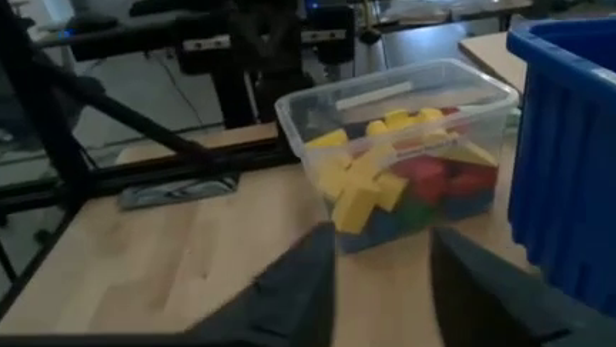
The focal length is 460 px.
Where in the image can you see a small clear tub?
(395, 106)

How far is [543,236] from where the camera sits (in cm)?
40.6

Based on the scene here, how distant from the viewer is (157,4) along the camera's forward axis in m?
1.129

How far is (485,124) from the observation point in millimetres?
520

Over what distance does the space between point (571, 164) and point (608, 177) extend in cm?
4.6

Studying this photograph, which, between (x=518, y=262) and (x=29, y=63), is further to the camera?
(x=29, y=63)

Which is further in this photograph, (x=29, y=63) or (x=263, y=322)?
(x=29, y=63)

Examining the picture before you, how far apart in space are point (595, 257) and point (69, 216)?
2.479 feet

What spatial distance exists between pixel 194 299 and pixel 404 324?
0.797 ft

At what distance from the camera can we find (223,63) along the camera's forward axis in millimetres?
523

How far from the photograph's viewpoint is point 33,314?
0.576m

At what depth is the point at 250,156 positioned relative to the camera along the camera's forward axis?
0.799m

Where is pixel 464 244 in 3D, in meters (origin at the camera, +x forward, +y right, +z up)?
(0.090, 0.031, -0.014)

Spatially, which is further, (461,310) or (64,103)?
(64,103)

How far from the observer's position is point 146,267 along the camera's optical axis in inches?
24.15

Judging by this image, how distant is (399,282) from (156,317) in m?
0.276

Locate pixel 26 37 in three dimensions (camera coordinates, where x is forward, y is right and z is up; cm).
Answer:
(67.0, -39.7, 19.2)

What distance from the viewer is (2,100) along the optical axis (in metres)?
2.091
